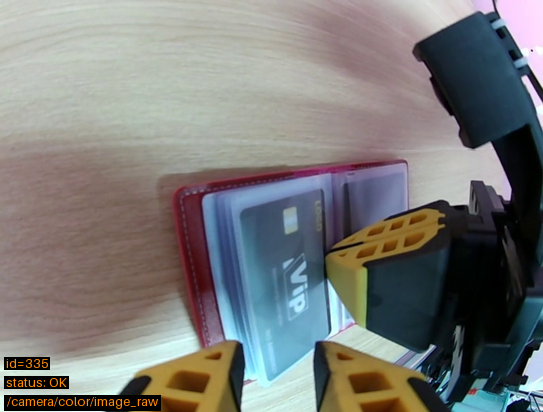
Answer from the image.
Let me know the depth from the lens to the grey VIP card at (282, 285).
5.1 in, roughly.

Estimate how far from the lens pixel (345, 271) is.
4.9 in or so.

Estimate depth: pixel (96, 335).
The depth is 3.6 in.

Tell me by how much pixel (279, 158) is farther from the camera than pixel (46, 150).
Pixel (279, 158) is 2.2 in farther back.

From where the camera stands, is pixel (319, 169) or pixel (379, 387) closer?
It looks like pixel (379, 387) is nearer.

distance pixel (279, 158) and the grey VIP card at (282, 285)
Around 2.3 in, point to point.

